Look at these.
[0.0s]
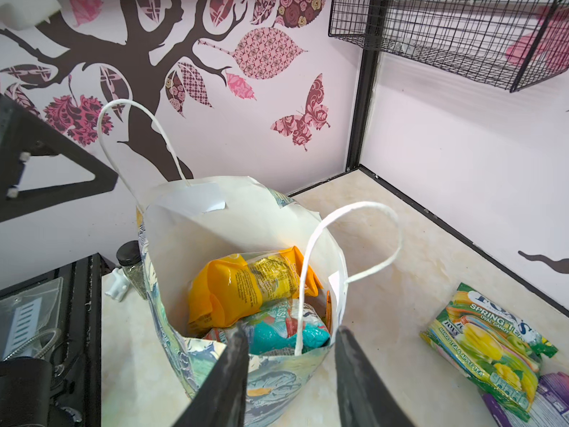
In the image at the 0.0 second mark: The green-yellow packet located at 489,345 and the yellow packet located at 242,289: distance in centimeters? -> Roughly 37.2 centimeters
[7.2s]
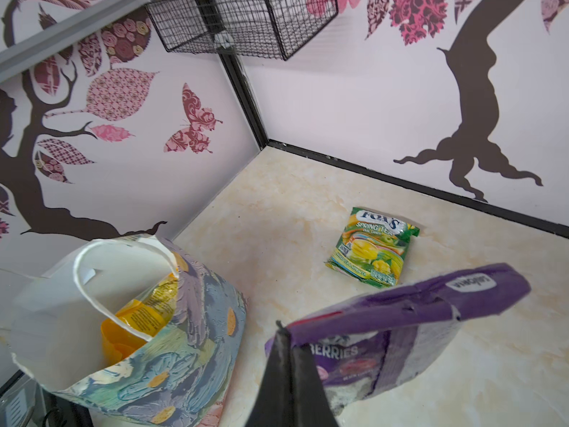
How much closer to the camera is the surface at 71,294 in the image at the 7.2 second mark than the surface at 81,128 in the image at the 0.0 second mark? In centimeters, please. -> 6.6 centimeters
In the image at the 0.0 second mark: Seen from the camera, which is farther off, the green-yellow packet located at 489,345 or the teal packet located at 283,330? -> The green-yellow packet
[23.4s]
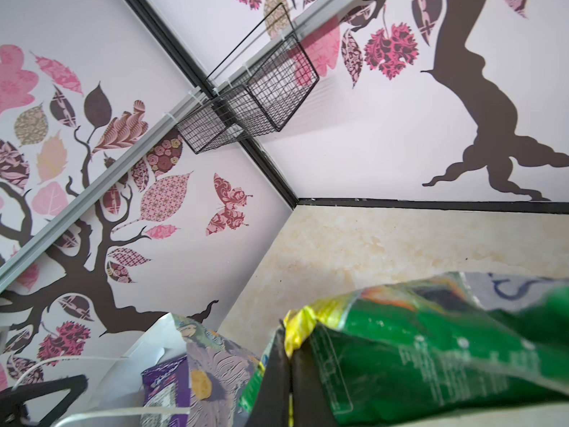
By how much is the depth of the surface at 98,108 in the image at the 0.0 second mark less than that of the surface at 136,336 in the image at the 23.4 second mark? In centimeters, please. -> 22.4 centimeters
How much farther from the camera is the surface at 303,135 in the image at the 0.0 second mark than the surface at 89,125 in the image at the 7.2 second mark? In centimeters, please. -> 14.1 centimeters
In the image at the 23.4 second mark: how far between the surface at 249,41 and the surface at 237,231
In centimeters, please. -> Roughly 49.7 centimeters
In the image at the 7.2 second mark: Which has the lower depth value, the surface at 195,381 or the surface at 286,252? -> The surface at 195,381
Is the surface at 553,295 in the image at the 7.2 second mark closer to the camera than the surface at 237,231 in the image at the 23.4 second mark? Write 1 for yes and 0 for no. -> 1
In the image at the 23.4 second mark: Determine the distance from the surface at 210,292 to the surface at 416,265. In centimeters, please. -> Roughly 56.9 centimeters
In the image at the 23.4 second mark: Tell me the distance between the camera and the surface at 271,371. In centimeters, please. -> Roughly 7.3 centimeters
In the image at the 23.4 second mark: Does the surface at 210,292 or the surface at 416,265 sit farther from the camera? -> The surface at 210,292
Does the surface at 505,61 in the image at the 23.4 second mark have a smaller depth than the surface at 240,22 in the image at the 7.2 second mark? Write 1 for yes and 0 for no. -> 1
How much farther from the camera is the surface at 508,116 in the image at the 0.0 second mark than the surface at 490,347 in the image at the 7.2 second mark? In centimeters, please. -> 8.5 centimeters
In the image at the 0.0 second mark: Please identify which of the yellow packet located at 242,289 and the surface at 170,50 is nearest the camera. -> The yellow packet located at 242,289
